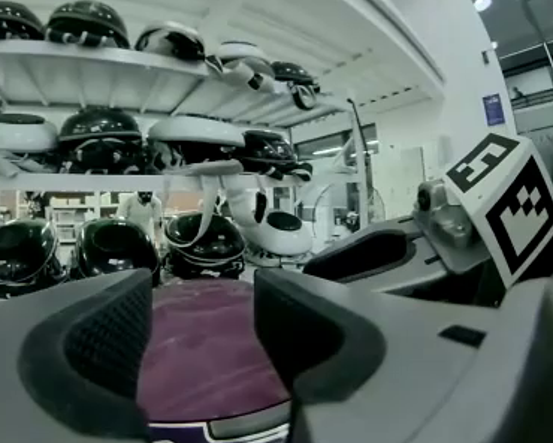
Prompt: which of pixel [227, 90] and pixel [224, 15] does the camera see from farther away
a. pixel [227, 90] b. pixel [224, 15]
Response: b.

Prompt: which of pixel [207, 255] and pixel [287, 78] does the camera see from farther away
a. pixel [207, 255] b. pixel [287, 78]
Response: b.

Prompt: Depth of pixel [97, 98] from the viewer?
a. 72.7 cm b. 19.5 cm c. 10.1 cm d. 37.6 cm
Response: a.

